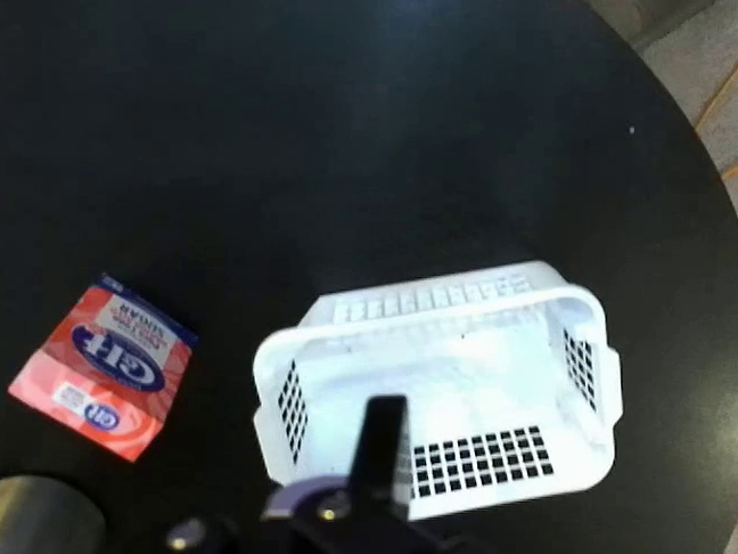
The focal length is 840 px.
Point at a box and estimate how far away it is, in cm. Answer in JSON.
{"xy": [101, 375], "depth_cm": 59.7}
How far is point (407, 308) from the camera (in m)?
0.691
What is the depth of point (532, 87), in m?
0.697
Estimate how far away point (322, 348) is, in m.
0.771
